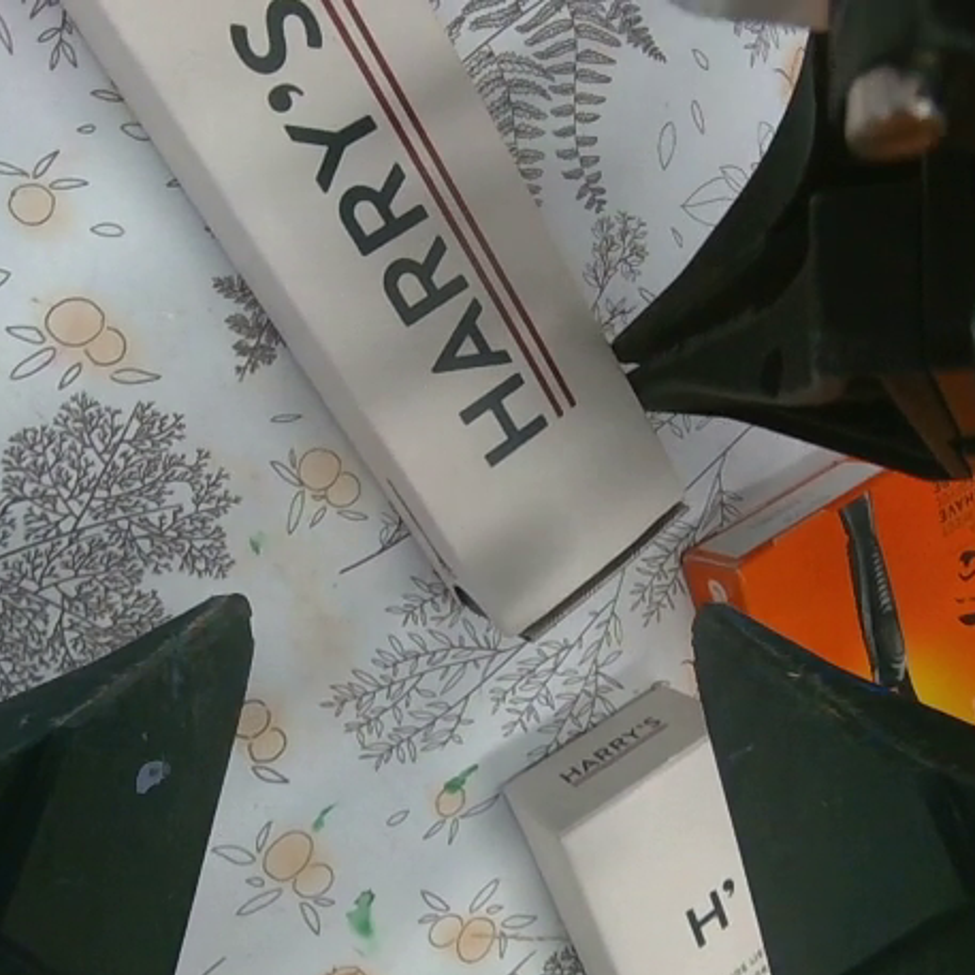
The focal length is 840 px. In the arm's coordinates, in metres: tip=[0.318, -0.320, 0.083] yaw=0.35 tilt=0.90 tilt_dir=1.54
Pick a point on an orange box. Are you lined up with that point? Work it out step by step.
Orange box: at (875, 566)
Going straight down, the gripper lands at: (367, 579)
Offset right in the image: about 0.145 m
Offset up in the image: about -0.001 m
Image right, in the arm's axes = (cos(yaw), sin(yaw)) = (cos(0.35), sin(0.35)) = (0.939, 0.343)
Image up, in the arm's axes = (-sin(yaw), cos(yaw)) = (-0.343, 0.939)
Move = offset right * image right + offset up * image up = 0.145 * (0.939, 0.343) + (-0.001) * (-0.343, 0.939) = (0.136, 0.049) m
Target = tip + move = (0.318, -0.320) + (0.136, 0.049) = (0.454, -0.271) m
Distance to move = sqrt(0.136^2 + 0.049^2) = 0.145 m
Lined up (within 0.02 m)? 0.145 >= 0.02, so no
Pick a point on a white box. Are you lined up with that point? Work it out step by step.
White box: at (626, 820)
Going straight down, the gripper lands at: (367, 579)
Offset right in the image: about 0.055 m
Offset up in the image: about -0.057 m
Image right, in the arm's axes = (cos(yaw), sin(yaw)) = (cos(0.35), sin(0.35)) = (0.939, 0.343)
Image up, in the arm's axes = (-sin(yaw), cos(yaw)) = (-0.343, 0.939)
Move = offset right * image right + offset up * image up = 0.055 * (0.939, 0.343) + (-0.057) * (-0.343, 0.939) = (0.071, -0.035) m
Target = tip + move = (0.318, -0.320) + (0.071, -0.035) = (0.389, -0.355) m
Distance to move = sqrt(0.071^2 + (-0.035)^2) = 0.079 m
Lined up (within 0.02 m)? 0.079 >= 0.02, so no
